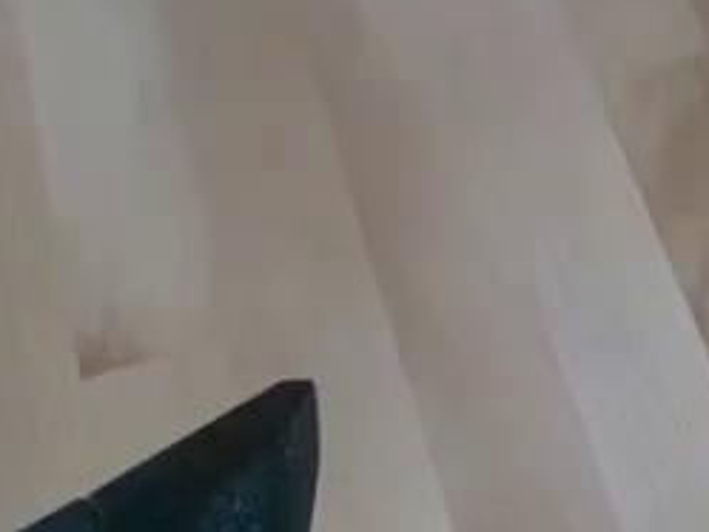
Prompt: How far from the surface at column 385, row 75 is the surface at column 83, row 61? Round it.
Response: 10 cm

Prompt: Distance from the surface at column 531, row 21 to the surface at column 306, row 311? Round it.
Response: 13 cm

Prompt: Could you estimate how far the surface at column 83, row 61 is from the camera? Round it.
Response: 33 cm

Prompt: i need the depth for the surface at column 531, row 21
Round it.
Response: 33 cm

Prompt: The surface at column 75, row 137 is how far from the camera? Round it.
Response: 32 cm

Prompt: camera to the surface at column 385, row 75 distance pls
Round it.
Response: 32 cm

Prompt: What is the true 3D distance from the surface at column 75, row 137 to the surface at column 684, row 64? Round it.
Response: 21 cm

